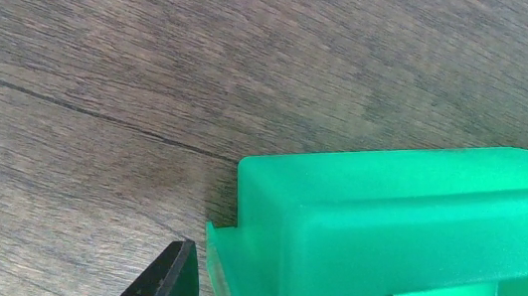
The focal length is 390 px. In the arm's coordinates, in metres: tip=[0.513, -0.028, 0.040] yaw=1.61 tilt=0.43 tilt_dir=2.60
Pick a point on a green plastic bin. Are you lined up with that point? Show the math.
Green plastic bin: pixel (452, 231)
Where the gripper would land: (255, 262)
Error right in the picture ~ 0.024 m
Error up in the picture ~ 0.019 m
Picture right, in the arm's axes = (cos(yaw), sin(yaw)) = (cos(1.61), sin(1.61)) = (-0.039, 0.999)
Picture up, in the arm's axes = (-sin(yaw), cos(yaw)) = (-0.999, -0.039)
Move = error right * picture right + error up * picture up = 0.024 * (-0.039, 0.999) + 0.019 * (-0.999, -0.039) = (-0.020, 0.023) m
New position = tip + move = (0.513, -0.028) + (-0.020, 0.023) = (0.493, -0.005) m
Distance to move = sqrt((-0.020)**2 + 0.023**2) = 0.030 m
Lined up (within 0.02 m)? 0.030 >= 0.02, so no
